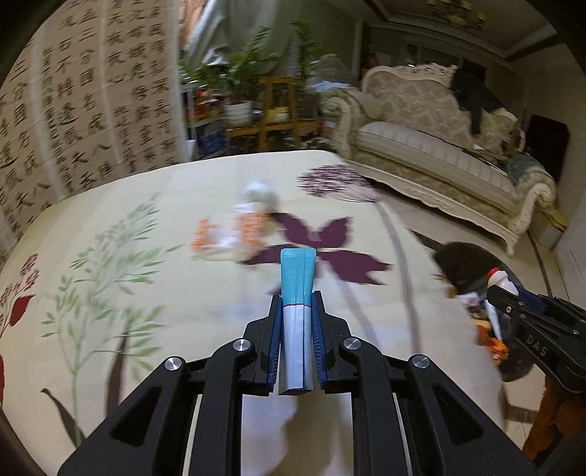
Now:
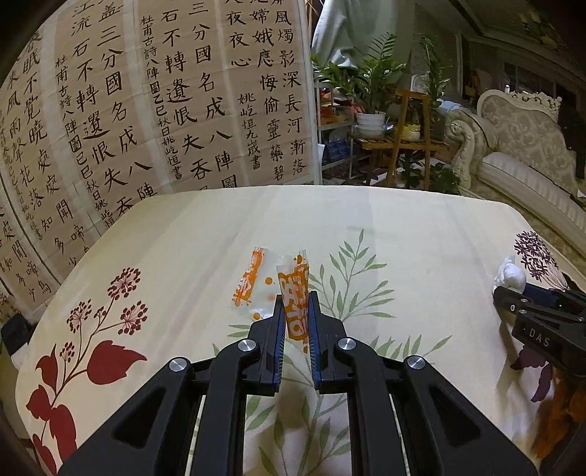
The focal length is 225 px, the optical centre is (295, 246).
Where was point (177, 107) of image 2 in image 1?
[66, 129]
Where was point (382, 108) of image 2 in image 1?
[252, 97]
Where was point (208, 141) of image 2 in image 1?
[91, 154]
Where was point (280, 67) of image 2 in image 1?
[150, 77]
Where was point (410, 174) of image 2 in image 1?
hidden
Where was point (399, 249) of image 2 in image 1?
[174, 199]
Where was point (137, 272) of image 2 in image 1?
[35, 255]
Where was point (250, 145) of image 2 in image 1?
[126, 152]
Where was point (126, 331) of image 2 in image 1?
[28, 288]
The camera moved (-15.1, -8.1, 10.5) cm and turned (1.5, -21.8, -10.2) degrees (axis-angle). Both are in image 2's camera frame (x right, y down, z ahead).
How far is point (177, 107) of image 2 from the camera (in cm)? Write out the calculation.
Same point in image 1: (66, 129)
Lens distortion: too large to triangulate
Estimated depth ≈ 54.0 cm
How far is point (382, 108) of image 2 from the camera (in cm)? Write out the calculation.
Same point in image 1: (252, 97)
Lens distortion: too large to triangulate
Estimated depth ≈ 99.1 cm
